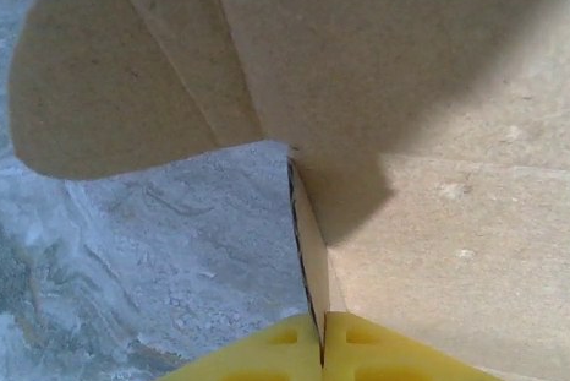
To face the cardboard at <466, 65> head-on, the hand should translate one inch to the right and two inches up.
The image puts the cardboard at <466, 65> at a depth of two inches.
